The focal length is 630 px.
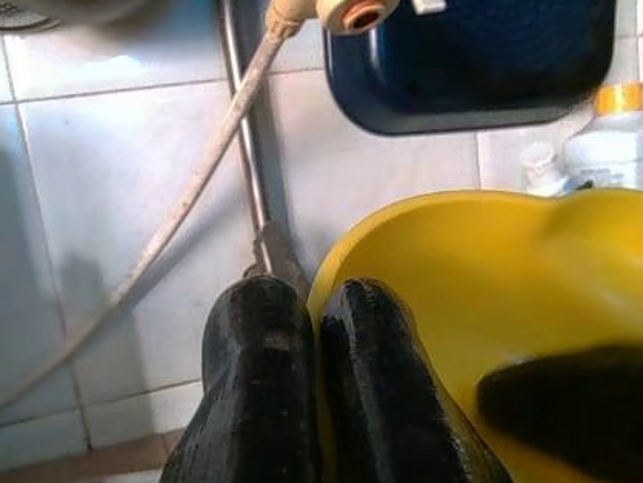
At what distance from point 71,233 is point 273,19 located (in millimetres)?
224

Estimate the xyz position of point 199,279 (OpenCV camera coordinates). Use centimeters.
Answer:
(-9.8, 3.0, 48.8)

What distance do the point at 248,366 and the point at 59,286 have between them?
421mm

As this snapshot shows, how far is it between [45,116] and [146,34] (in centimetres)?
9.7

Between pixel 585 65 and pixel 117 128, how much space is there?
40.0 centimetres

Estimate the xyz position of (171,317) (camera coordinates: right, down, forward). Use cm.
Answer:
(-11.9, 6.0, 48.2)

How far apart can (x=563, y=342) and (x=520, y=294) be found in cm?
1.8

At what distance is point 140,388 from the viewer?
476 millimetres

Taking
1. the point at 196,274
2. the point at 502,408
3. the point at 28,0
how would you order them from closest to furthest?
1. the point at 502,408
2. the point at 28,0
3. the point at 196,274

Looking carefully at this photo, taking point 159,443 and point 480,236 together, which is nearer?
point 480,236

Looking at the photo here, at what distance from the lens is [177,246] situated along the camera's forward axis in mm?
480

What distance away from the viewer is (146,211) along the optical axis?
0.470 metres

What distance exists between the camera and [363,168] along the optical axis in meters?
0.537

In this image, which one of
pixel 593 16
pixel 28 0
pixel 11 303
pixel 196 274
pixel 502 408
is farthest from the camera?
pixel 593 16

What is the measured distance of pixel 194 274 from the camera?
1.596 ft

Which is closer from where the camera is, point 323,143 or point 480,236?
point 480,236

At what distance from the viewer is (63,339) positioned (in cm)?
45.1

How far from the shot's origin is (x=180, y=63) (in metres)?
0.475

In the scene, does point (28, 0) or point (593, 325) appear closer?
point (593, 325)

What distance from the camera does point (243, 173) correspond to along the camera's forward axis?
1.557 ft

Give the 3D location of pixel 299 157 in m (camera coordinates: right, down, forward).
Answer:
(-0.019, -0.068, 0.514)

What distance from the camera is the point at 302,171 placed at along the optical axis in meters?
0.516

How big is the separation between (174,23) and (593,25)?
352mm
